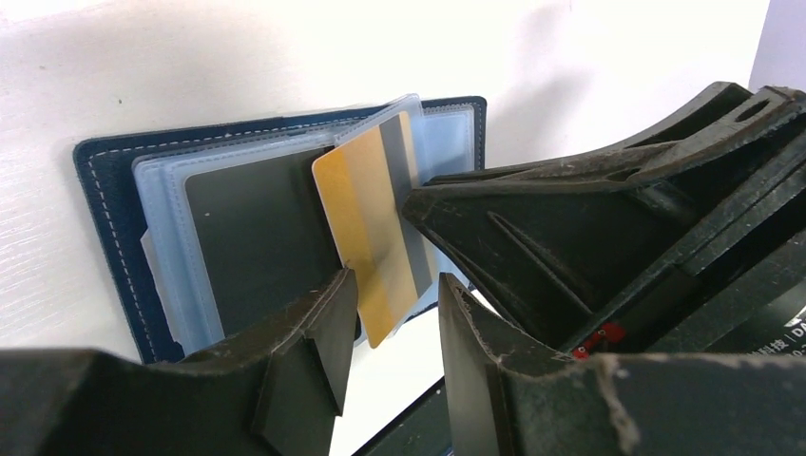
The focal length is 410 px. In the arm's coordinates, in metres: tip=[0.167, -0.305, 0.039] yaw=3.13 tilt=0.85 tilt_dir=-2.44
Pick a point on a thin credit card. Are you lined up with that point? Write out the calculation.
Thin credit card: pixel (365, 173)
Spot straight below the gripper: (364, 260)
Offset right in the picture ≈ 0.003 m
Offset up in the picture ≈ 0.035 m
Picture right, in the arm's axes = (cos(yaw), sin(yaw)) = (cos(3.13), sin(3.13)) = (-1.000, 0.012)
Picture up, in the arm's axes = (-sin(yaw), cos(yaw)) = (-0.012, -1.000)
Move = offset right · picture right + offset up · picture up = 0.003 · (-1.000, 0.012) + 0.035 · (-0.012, -1.000) = (-0.003, -0.035) m
Target = tip + move = (0.167, -0.305) + (-0.003, -0.035) = (0.164, -0.340) m
Distance to move = √((-0.003)² + (-0.035)²) = 0.035 m
Lined up (within 0.02 m)? 0.035 ≥ 0.02, so no
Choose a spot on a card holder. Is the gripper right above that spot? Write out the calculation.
Card holder: pixel (107, 156)
Spot straight below the gripper: (364, 260)
Offset right in the picture ≈ -0.074 m
Offset up in the picture ≈ 0.050 m
Picture right, in the arm's axes = (cos(yaw), sin(yaw)) = (cos(3.13), sin(3.13)) = (-1.000, 0.012)
Picture up, in the arm's axes = (-sin(yaw), cos(yaw)) = (-0.012, -1.000)
Move = offset right · picture right + offset up · picture up = -0.074 · (-1.000, 0.012) + 0.050 · (-0.012, -1.000) = (0.073, -0.051) m
Target = tip + move = (0.167, -0.305) + (0.073, -0.051) = (0.240, -0.356) m
Distance to move = √(0.073² + (-0.051)²) = 0.089 m
Lined up (within 0.02 m)? 0.089 ≥ 0.02, so no
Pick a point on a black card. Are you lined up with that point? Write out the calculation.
Black card: pixel (270, 254)
Spot straight below the gripper: (364, 260)
Offset right in the picture ≈ -0.036 m
Offset up in the picture ≈ 0.013 m
Picture right, in the arm's axes = (cos(yaw), sin(yaw)) = (cos(3.13), sin(3.13)) = (-1.000, 0.012)
Picture up, in the arm's axes = (-sin(yaw), cos(yaw)) = (-0.012, -1.000)
Move = offset right · picture right + offset up · picture up = -0.036 · (-1.000, 0.012) + 0.013 · (-0.012, -1.000) = (0.036, -0.013) m
Target = tip + move = (0.167, -0.305) + (0.036, -0.013) = (0.203, -0.318) m
Distance to move = √(0.036² + (-0.013)²) = 0.038 m
Lined up (within 0.02 m)? 0.038 ≥ 0.02, so no
